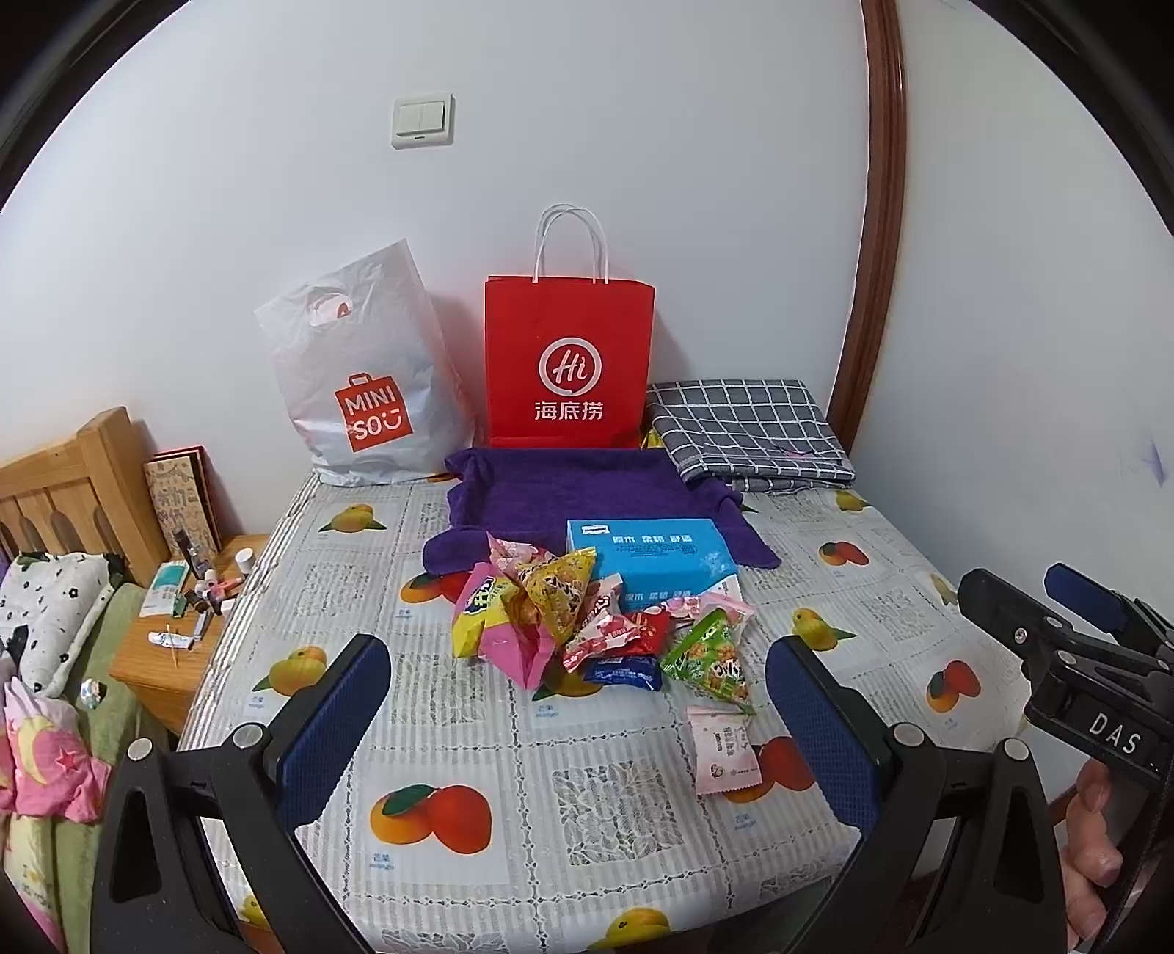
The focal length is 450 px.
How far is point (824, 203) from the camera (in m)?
0.583
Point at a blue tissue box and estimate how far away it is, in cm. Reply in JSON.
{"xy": [662, 558], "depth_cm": 40.9}
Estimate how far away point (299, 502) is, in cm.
55.2
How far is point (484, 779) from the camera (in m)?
0.272
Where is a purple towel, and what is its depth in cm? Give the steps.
Pixel: (515, 494)
Edge pixels: (449, 511), (738, 505)
Size in the image = sqrt((738 - 449)^2 + (511 - 505)^2) = 289 px
Real size ≈ 35.2 cm
Distance = focal length * real size / size in the image = 450 * 35.2 / 289 = 54.8 cm
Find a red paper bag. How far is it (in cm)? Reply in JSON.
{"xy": [564, 343], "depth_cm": 57.4}
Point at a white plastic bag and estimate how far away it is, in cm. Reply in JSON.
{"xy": [376, 405], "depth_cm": 54.3}
